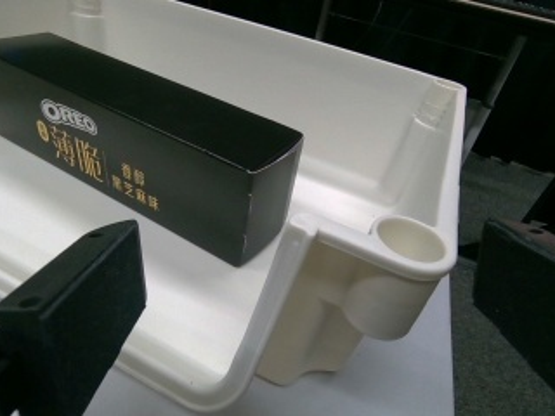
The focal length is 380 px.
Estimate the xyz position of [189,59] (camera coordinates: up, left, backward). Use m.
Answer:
(0.113, 0.067, -0.287)

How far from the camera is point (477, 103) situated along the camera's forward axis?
67.53 inches

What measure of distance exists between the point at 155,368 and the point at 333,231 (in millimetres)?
68

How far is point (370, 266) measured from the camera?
0.270 feet

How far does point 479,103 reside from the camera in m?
1.711

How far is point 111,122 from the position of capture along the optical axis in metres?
0.172

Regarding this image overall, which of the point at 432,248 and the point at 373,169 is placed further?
the point at 373,169

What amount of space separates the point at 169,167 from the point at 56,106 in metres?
0.074

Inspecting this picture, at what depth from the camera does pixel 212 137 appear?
0.162 m

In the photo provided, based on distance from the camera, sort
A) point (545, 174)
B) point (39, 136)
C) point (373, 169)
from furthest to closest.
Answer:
point (545, 174), point (373, 169), point (39, 136)

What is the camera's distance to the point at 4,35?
25.2 cm

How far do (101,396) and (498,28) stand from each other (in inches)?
53.07

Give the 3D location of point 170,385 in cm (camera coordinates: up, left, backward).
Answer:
(-5.1, 3.0, -10.7)

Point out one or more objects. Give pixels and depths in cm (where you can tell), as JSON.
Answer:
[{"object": "box", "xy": [134, 137], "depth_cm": 17.0}, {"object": "tray", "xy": [396, 252]}]

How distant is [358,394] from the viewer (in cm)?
14.0

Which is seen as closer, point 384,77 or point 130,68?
point 130,68

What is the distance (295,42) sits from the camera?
252 mm

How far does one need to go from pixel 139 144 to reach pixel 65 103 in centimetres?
4.9
